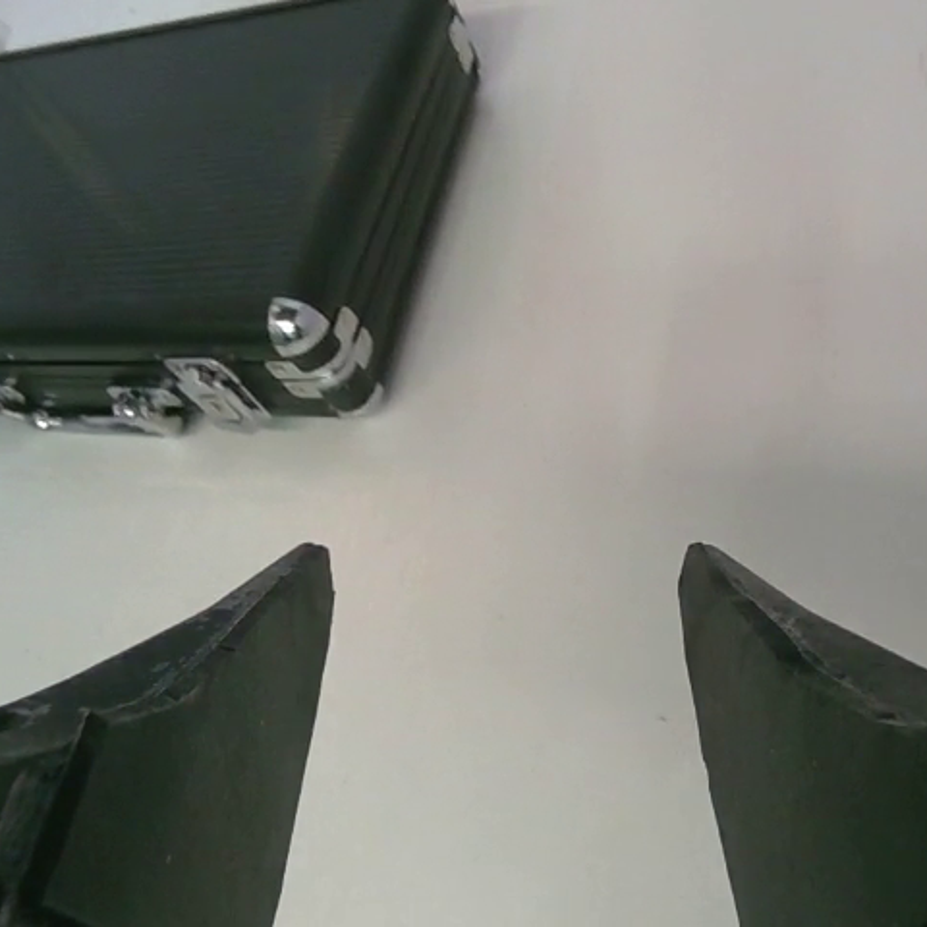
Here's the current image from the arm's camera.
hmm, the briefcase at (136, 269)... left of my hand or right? left
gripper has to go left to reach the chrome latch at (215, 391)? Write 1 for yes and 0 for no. 1
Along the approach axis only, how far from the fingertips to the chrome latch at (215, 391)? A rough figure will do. approximately 16 centimeters
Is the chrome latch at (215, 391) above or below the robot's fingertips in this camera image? above
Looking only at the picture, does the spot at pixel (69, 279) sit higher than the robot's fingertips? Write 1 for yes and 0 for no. 1
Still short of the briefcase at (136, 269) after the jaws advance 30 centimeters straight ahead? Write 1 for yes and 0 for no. 0
